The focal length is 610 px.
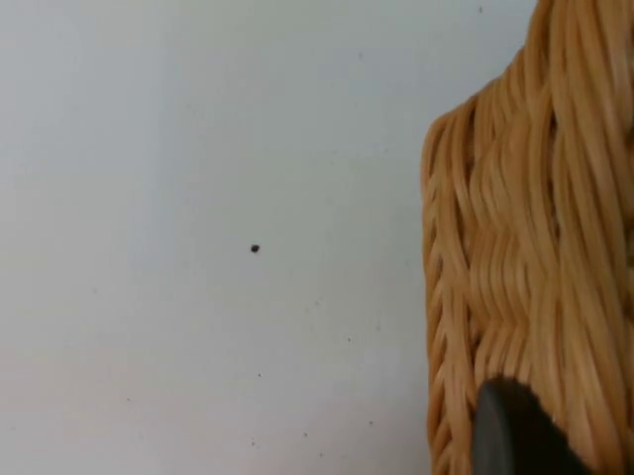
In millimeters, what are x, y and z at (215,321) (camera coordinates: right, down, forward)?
(-29, 20, 165)

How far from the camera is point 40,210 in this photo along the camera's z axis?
152 mm

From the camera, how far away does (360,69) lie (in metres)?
0.186

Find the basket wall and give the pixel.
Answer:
(535,246)

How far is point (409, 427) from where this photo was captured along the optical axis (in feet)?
0.606

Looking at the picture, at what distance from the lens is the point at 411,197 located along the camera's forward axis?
18.9 centimetres

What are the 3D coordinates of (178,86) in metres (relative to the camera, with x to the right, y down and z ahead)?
(-0.039, -0.044, 0.167)

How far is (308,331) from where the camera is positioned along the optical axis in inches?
6.89

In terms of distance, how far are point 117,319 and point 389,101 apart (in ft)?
0.335

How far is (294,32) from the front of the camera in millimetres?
180

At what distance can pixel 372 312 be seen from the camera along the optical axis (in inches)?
7.20

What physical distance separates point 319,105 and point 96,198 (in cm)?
6.8

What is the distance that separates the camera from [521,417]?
0.101m

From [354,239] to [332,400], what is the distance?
4.7 centimetres

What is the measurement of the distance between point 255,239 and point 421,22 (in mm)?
89

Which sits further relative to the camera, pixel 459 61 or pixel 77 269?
pixel 459 61
